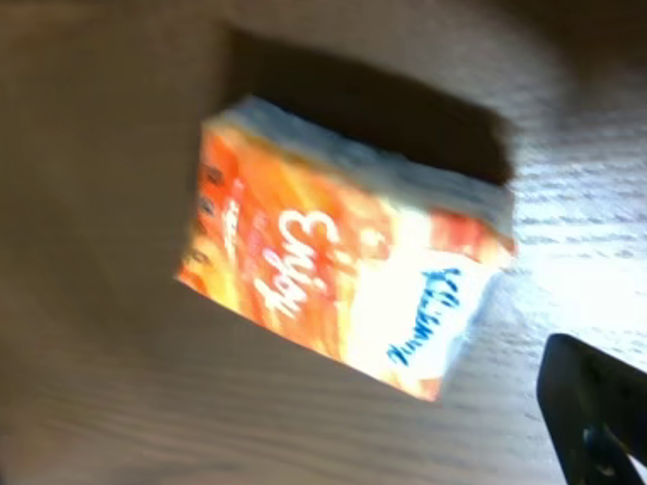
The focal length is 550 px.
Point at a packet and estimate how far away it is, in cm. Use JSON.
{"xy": [351, 247], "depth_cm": 11.3}
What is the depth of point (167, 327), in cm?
19.7
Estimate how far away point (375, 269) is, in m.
0.110
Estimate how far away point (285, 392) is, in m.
0.185
